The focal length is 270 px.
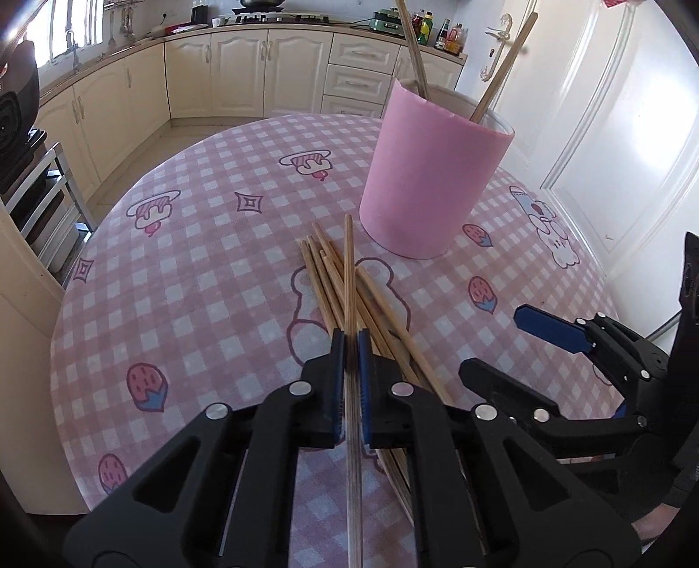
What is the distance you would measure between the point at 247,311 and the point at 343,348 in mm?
70

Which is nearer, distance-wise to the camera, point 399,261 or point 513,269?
point 399,261

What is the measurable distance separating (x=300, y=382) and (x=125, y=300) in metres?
0.14

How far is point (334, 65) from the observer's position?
1304 mm

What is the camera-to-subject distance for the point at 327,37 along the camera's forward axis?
1.15m

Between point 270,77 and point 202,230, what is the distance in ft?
5.68

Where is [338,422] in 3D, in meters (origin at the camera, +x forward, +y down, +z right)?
(0.070, 0.045, -0.004)

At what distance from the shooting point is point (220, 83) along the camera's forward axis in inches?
53.02

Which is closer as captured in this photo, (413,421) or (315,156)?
(413,421)

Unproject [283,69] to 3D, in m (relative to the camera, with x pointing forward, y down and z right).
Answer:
(1.316, -1.254, -0.430)

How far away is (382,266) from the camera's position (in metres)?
0.18

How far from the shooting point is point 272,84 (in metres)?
1.40

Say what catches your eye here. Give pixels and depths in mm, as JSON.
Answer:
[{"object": "single chopstick", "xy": [348, 271], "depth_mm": 155}]

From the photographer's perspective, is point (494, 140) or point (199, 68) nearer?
point (494, 140)

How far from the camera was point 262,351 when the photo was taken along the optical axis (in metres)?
0.13

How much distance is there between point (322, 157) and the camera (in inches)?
9.93

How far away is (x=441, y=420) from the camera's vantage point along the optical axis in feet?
0.20

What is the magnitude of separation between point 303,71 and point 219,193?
5.386 ft
